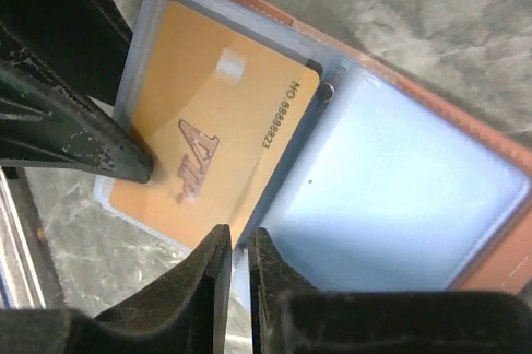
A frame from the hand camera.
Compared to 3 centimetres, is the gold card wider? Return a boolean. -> true
